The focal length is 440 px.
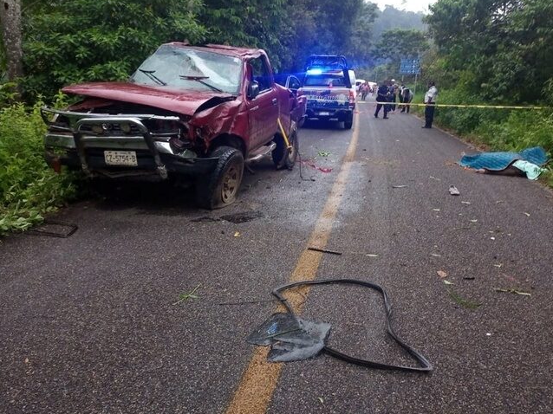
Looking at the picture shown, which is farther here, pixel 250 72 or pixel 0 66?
pixel 0 66

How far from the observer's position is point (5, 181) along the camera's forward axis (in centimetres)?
509

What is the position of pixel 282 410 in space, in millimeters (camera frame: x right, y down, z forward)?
(29, 981, 2130)

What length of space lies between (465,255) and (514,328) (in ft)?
4.23

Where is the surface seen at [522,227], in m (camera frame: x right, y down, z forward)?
(2.83, 0.23, 4.94)

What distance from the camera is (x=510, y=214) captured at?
5.45 meters

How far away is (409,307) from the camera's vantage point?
10.2 feet

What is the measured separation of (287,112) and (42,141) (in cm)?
395

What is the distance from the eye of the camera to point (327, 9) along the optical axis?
29.9 m

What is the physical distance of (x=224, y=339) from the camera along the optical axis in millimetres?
2698

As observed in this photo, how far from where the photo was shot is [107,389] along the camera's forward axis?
7.44ft

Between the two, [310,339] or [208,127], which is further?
[208,127]

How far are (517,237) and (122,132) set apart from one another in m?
4.29

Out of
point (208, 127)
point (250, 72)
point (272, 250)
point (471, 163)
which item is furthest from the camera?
point (471, 163)

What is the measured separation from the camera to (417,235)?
459 cm

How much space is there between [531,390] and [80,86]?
203 inches

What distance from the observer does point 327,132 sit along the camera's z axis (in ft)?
48.2

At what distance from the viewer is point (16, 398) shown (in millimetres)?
2204

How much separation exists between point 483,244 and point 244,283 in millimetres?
2522

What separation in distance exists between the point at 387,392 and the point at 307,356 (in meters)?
0.50

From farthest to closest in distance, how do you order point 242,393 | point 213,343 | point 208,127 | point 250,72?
point 250,72, point 208,127, point 213,343, point 242,393

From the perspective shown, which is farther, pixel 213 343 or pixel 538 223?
pixel 538 223

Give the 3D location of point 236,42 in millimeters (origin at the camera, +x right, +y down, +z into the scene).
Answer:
(-1285, -5300, 14117)
